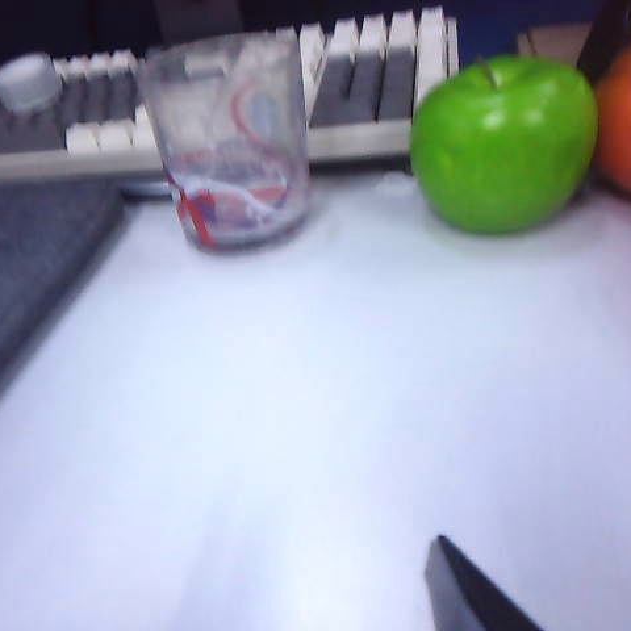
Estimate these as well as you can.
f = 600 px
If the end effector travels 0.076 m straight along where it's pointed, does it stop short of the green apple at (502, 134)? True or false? True
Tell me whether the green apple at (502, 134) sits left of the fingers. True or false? False
